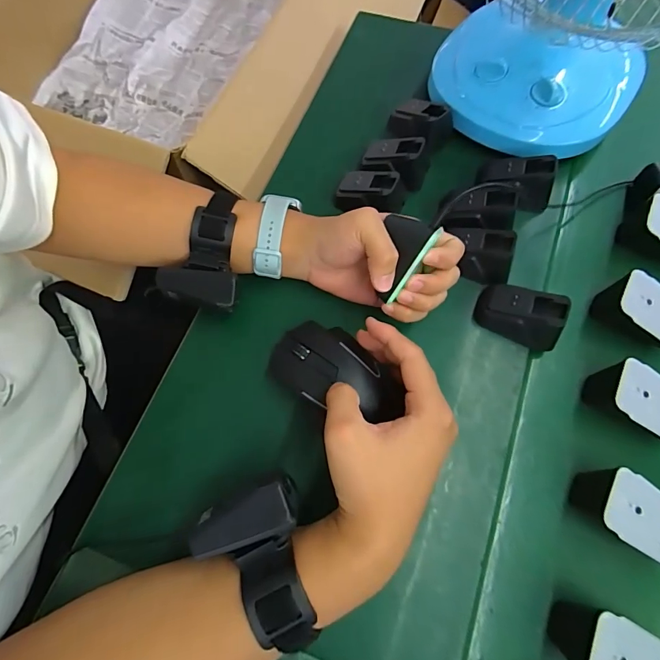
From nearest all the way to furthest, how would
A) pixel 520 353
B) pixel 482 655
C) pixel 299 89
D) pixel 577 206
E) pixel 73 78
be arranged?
pixel 482 655 → pixel 520 353 → pixel 577 206 → pixel 299 89 → pixel 73 78

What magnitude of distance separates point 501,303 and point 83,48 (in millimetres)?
742

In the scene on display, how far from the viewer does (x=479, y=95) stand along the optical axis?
386 mm

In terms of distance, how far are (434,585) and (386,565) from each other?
85 mm

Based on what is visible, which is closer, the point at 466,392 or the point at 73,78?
the point at 466,392

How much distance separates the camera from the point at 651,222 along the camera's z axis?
0.35 metres

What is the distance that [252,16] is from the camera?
24.87 inches

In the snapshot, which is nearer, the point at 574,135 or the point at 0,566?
the point at 0,566

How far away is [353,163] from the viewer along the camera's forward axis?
41.0 centimetres

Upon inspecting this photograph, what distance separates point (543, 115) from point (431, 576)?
0.42 m

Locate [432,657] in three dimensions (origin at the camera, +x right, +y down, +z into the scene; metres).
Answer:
(0.071, 0.228, 0.297)

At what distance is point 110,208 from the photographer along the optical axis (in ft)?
1.07

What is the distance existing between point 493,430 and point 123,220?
1.188ft

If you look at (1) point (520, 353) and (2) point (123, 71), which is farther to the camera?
(2) point (123, 71)

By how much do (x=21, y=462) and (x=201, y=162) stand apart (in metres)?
0.32

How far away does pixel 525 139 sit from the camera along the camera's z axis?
1.253 feet

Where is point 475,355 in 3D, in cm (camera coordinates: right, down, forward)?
(12.7, 2.0, 35.2)

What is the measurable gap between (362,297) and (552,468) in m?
0.21

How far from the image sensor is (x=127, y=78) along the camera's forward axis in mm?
575

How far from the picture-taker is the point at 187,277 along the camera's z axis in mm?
332

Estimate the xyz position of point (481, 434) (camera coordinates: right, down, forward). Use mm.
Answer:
(123, 83, 334)

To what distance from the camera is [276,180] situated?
416mm

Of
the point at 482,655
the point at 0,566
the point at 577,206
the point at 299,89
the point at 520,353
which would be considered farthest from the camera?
the point at 299,89
